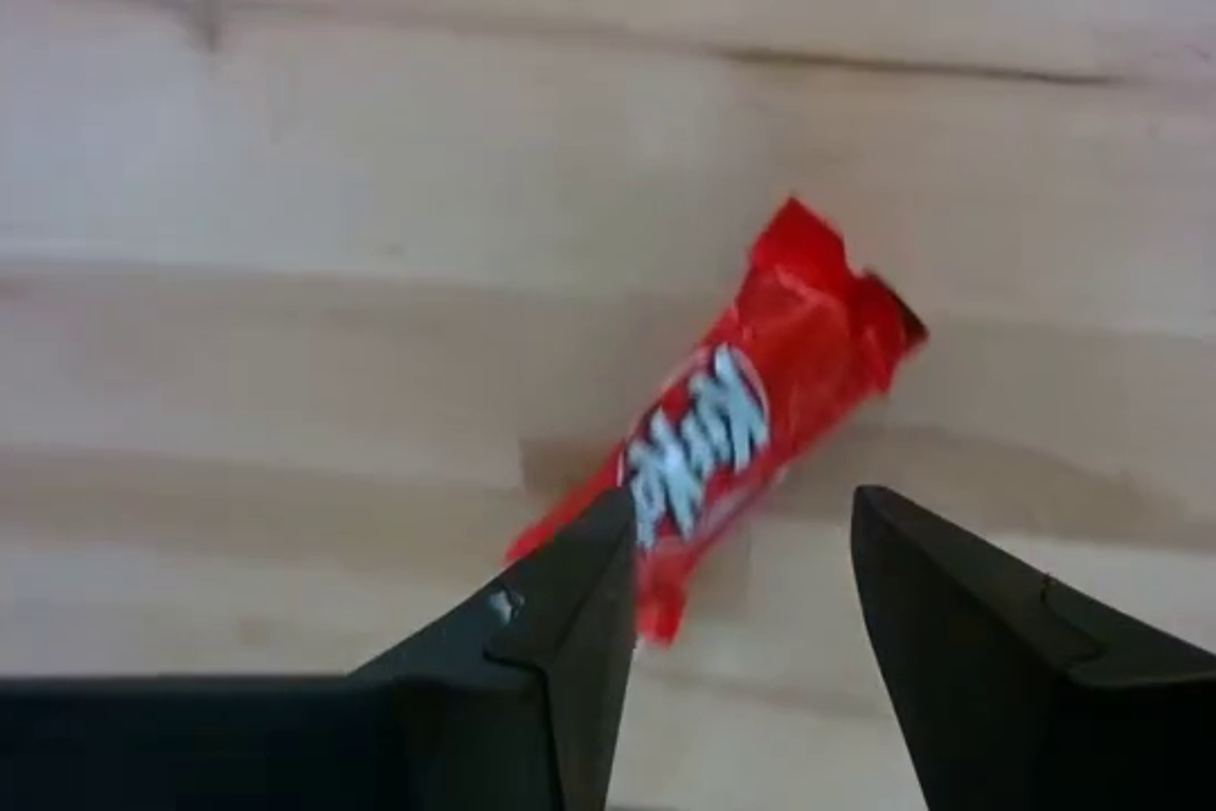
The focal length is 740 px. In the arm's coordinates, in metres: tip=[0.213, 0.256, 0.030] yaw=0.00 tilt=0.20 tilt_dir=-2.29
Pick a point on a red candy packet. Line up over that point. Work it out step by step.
Red candy packet: pixel (721, 440)
Going straight down, the gripper lands at: (773, 441)
Gap right in the picture ≈ -0.009 m
Gap up in the picture ≈ 0.000 m
Picture right, in the arm's axes = (cos(yaw), sin(yaw)) = (cos(0.00), sin(0.00)) = (1.000, 0.000)
Picture up, in the arm's axes = (-sin(yaw), cos(yaw)) = (0.000, 1.000)
Move = gap right × picture right + gap up × picture up = -0.009 × (1.000, 0.000) + 0.000 × (0.000, 1.000) = (-0.009, 0.000) m
Goal = tip + move = (0.213, 0.256) + (-0.009, 0.000) = (0.204, 0.256) m
Distance to move = √((-0.009)² + 0.000²) = 0.009 m
Lined up before the move (within 0.02 m)? 0.009 < 0.02, so yes
